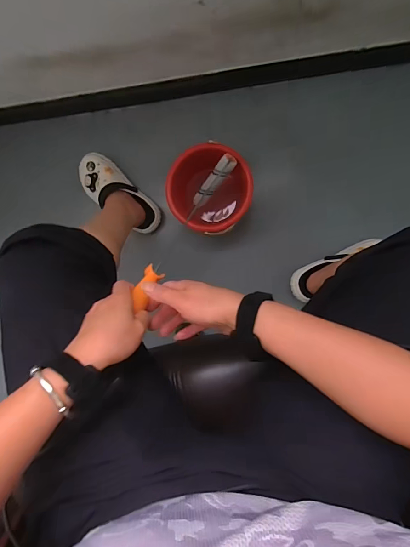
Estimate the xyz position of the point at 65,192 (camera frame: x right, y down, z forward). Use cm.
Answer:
(-43.0, -24.9, 108.6)

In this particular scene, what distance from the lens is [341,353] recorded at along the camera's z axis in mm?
327

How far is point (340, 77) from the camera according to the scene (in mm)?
980

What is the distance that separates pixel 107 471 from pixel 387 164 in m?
0.965

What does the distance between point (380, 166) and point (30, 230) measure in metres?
0.887

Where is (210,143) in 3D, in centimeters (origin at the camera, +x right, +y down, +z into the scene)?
(1.2, -28.0, 76.1)

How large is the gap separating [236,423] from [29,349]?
0.290 m

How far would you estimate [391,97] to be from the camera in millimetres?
905

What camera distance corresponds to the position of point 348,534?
232mm

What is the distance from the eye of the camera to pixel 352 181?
102.7 centimetres

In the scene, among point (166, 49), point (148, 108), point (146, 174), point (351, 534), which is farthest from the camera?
point (146, 174)

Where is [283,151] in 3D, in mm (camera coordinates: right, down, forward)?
(220, -342, 990)

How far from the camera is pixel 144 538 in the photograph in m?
0.245

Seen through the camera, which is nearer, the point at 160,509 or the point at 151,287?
the point at 160,509

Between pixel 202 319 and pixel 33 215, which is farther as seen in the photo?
pixel 33 215

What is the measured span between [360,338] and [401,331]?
0.564 ft

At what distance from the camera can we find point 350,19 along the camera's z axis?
75.5 centimetres

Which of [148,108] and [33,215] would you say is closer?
[148,108]

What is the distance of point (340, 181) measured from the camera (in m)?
1.050

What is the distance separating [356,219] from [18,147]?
1.000 m

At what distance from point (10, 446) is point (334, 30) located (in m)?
0.933

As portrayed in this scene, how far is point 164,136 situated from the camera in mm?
976

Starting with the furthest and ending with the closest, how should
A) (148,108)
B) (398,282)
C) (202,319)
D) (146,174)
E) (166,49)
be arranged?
(146,174)
(148,108)
(166,49)
(398,282)
(202,319)
